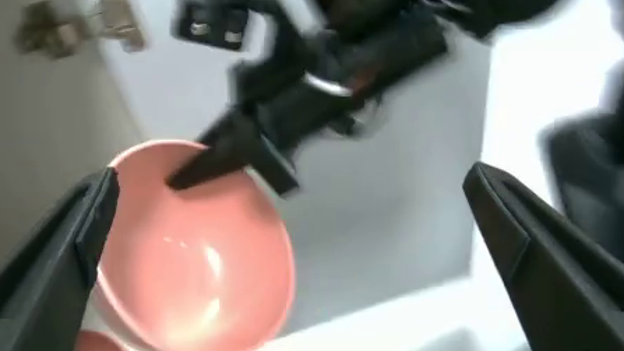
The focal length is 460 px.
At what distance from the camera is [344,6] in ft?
0.921

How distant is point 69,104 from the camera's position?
0.414 m

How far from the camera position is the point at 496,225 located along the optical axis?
0.393 ft

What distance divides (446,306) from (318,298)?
309 mm

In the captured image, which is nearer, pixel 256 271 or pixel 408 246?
pixel 256 271

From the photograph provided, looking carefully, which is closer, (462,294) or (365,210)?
(365,210)

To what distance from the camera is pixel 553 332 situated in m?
0.096

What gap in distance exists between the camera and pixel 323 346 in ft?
2.664

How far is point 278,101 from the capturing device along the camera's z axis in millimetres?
291

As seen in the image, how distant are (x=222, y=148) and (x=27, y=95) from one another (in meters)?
0.235

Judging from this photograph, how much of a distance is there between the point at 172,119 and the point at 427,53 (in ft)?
0.866

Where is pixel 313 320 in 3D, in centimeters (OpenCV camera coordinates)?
(0.1, 22.2, 68.5)

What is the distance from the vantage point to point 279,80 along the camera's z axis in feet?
0.954

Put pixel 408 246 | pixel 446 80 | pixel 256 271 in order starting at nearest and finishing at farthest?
pixel 256 271, pixel 446 80, pixel 408 246

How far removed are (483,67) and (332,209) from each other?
0.234m

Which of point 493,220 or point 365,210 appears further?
point 365,210

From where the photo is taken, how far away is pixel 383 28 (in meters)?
0.288

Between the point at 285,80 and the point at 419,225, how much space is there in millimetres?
412

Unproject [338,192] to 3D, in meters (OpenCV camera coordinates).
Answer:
(0.030, 0.021, 0.568)

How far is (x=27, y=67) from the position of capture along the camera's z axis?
386mm

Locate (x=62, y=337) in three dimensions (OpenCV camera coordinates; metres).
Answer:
(-0.050, 0.032, 0.084)

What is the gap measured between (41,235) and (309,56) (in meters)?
0.221

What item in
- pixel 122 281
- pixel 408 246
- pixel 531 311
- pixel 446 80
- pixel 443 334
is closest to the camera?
pixel 531 311
